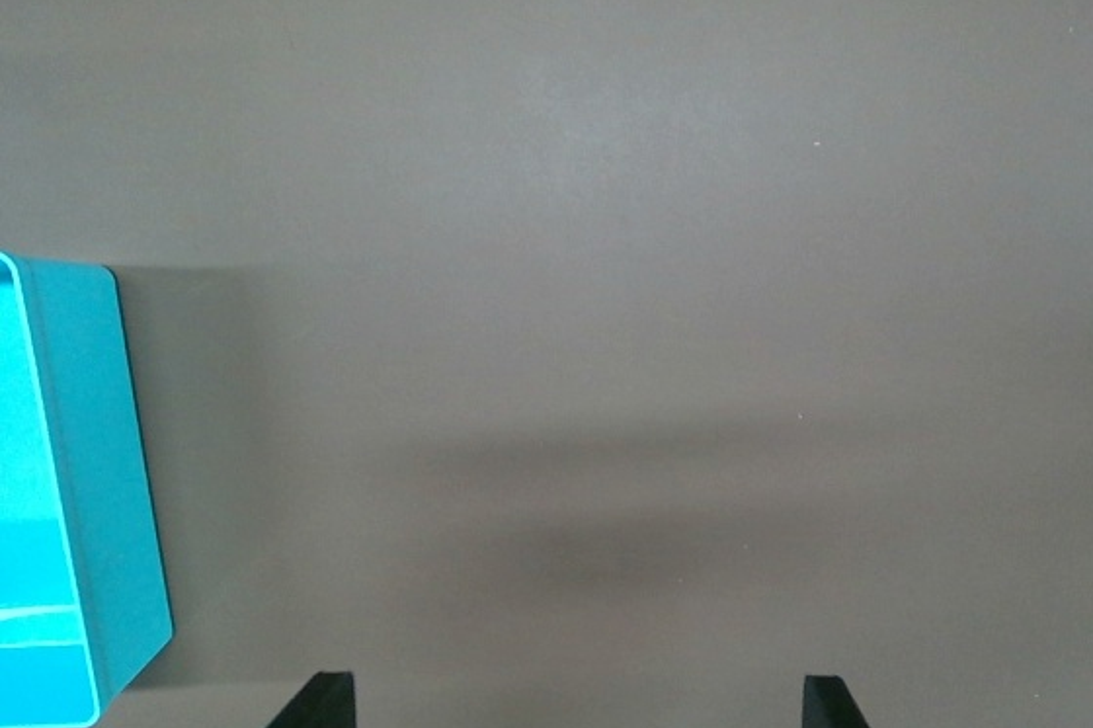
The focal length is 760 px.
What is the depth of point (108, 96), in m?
0.529
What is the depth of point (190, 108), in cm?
53.0
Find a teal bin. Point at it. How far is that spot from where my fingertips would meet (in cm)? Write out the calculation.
Where the fingertips would meet: pixel (583, 688), depth ~ 16.4 cm
Teal bin: pixel (84, 600), depth ~ 50.3 cm
Forward = object depth - fingertip depth = 50.3 - 16.4 = 33.9 cm
Right of the fingertips ~ -35.6 cm
Down from the fingertips ~ 7.0 cm
Total distance = sqrt(forward**2 + right**2 + down**2) = sqrt(33.9**2 + (-35.6)**2 + 7.0**2) = 49.7 cm
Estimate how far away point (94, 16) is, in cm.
51.9
